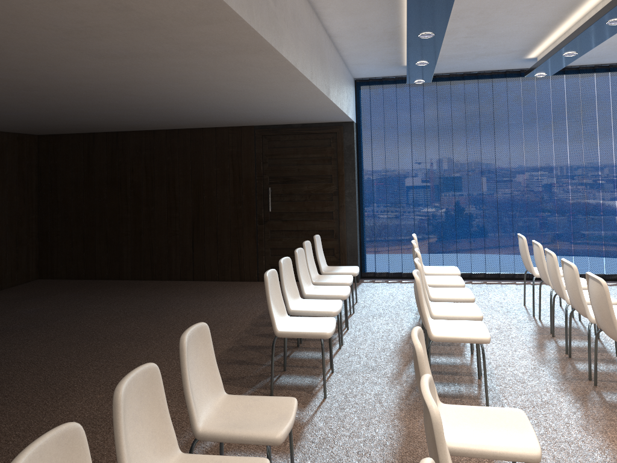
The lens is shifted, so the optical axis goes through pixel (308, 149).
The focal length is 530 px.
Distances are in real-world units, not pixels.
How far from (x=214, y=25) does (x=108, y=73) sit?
1554 mm

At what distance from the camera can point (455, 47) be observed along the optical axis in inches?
252

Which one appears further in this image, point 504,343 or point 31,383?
point 504,343

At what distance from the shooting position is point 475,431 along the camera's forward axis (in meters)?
2.49

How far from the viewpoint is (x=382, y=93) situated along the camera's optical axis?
327 inches

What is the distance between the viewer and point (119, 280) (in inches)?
342

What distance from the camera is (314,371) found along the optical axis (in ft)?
14.8

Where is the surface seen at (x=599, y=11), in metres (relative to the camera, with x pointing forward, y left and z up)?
(4.46, -2.45, 1.17)

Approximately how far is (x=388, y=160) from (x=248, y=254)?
265 centimetres

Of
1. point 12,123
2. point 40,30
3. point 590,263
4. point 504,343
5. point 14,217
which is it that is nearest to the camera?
point 40,30

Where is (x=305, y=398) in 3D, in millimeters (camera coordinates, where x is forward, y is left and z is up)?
(3958, 25, -1864)

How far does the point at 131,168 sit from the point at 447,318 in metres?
6.07

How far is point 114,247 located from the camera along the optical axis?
875 cm

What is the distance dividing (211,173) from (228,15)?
6.14 m

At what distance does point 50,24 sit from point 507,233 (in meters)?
7.00

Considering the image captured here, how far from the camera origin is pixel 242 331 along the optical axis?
224 inches

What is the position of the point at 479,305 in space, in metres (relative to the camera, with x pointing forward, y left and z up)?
(6.49, -2.10, -1.92)

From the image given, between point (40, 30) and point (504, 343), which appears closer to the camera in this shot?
point (40, 30)

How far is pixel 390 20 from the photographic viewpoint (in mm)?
5147

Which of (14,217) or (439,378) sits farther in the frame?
(14,217)

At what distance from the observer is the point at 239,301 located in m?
7.06

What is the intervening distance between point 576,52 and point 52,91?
5.33 meters

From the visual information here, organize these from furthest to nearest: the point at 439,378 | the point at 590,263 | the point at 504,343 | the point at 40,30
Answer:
the point at 590,263, the point at 504,343, the point at 439,378, the point at 40,30
